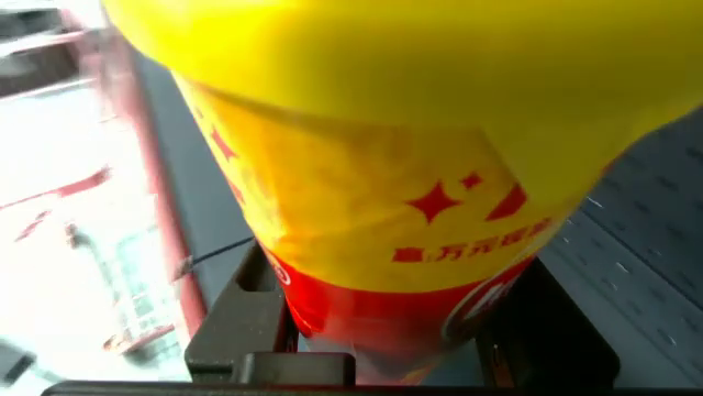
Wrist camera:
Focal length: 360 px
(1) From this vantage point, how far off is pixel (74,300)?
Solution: 115.5 cm
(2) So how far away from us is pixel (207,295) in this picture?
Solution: 27.8 cm
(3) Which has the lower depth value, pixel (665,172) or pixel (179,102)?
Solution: pixel (665,172)
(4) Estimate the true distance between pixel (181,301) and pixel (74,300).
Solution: 118.2 cm
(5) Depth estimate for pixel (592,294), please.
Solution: 30.1 cm
